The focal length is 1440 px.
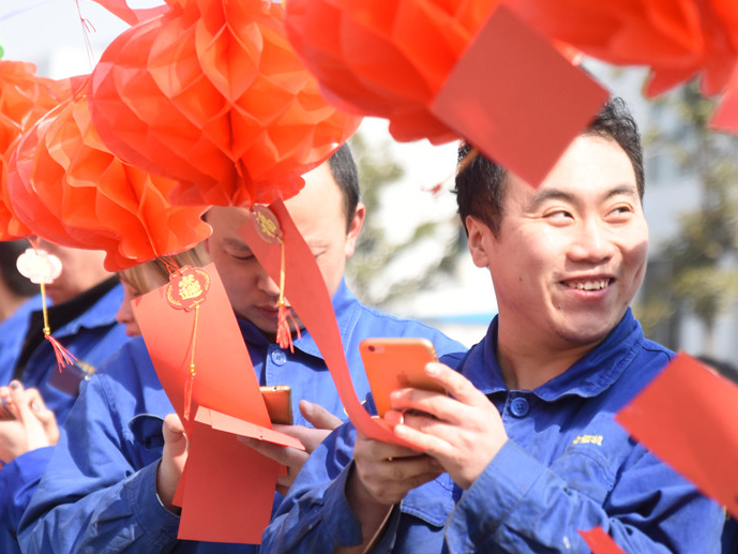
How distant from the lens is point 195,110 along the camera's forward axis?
200cm

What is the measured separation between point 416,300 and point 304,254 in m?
12.8

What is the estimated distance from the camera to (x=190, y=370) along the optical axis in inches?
86.5

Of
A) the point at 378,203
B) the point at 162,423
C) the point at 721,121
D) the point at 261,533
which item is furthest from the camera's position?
the point at 378,203

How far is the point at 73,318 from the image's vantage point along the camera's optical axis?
328cm

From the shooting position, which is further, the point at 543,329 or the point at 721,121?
the point at 543,329

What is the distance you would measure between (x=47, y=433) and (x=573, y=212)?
140 centimetres

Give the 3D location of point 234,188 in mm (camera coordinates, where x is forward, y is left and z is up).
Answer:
(2073, 193, 127)

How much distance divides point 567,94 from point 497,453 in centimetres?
50

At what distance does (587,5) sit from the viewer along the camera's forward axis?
50.8 inches

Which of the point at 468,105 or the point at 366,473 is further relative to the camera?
the point at 366,473

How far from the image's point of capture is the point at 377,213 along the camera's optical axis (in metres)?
14.9

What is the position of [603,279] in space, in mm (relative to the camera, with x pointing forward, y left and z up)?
(1927, -313, -3)

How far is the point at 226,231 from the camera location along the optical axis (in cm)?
245

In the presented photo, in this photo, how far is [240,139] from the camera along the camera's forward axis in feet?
6.64

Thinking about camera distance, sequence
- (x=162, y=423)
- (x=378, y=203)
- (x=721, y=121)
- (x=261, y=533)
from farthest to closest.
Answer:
1. (x=378, y=203)
2. (x=162, y=423)
3. (x=261, y=533)
4. (x=721, y=121)

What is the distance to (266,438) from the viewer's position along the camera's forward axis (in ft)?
6.95

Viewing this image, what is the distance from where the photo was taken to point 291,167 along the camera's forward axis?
2.05 m

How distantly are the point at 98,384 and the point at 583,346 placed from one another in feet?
3.32

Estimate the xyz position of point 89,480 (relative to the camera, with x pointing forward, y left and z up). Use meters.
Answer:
(2.48, 0.49, -0.35)

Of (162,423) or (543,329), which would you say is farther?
(162,423)

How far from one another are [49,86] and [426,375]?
4.51 feet

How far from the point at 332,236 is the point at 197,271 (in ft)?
0.98
